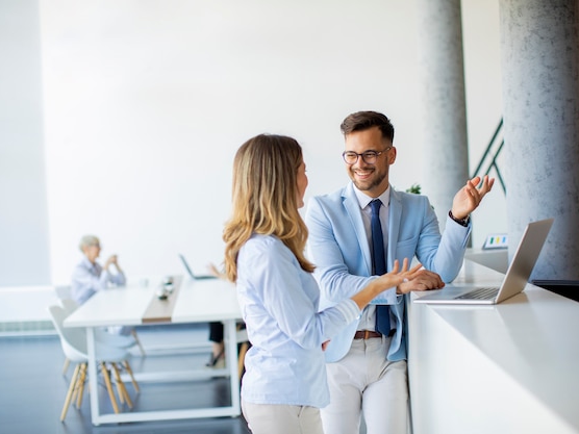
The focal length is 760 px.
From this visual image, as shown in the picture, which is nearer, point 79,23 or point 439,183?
point 439,183

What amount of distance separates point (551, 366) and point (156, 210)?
27.9 ft

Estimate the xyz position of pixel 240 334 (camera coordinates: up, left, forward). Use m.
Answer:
(-1.04, 0.44, 6.70)

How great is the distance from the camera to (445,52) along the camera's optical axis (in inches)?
250

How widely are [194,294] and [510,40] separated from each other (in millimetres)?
4266

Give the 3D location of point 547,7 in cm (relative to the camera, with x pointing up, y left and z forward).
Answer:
(93, -114, 334)

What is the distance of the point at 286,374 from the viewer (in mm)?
2139

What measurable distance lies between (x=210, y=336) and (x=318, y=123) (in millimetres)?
3535

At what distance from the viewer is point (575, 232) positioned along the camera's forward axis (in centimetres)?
344

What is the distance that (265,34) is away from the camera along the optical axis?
976cm

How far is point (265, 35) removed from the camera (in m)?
9.76

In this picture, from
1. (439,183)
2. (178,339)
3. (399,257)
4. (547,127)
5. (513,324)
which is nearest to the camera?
(513,324)

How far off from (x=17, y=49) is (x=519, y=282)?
8.78 metres

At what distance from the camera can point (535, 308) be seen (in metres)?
2.21

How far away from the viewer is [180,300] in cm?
652

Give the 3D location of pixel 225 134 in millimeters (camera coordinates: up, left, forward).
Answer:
(1058, 824, 9744)

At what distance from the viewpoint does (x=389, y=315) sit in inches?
107

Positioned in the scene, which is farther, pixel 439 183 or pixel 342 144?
pixel 342 144

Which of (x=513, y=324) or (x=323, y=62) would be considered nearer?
(x=513, y=324)

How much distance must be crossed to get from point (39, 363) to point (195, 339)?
5.99 feet

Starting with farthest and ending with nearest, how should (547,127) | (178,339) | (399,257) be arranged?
(178,339)
(547,127)
(399,257)

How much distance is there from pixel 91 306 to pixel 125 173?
12.2 ft

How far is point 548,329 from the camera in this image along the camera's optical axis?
74.5 inches
